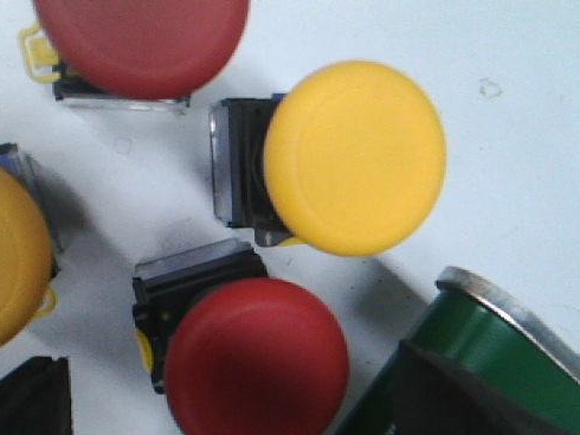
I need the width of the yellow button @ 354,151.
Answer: 0.037 meters.
